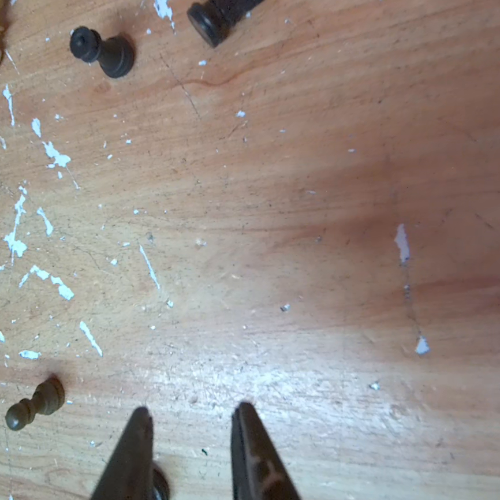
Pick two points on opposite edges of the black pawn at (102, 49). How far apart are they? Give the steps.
Physical size: about 2.8 cm
Edges: (73, 32), (131, 66)
Apparent size = sqrt((131 - 73)^2 + (66 - 32)^2) = 67 px
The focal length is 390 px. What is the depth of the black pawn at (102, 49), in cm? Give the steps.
Distance from the camera = focal length * physical size / apparent size = 390 * 2.8 / 67 = 16.3 cm
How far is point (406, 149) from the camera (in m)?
0.135
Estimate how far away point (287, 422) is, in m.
0.157
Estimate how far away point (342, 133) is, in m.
0.143
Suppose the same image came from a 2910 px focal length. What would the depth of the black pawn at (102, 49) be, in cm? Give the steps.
Distance from the camera = focal length * physical size / apparent size = 2910 * 2.8 / 67 = 121.6 cm
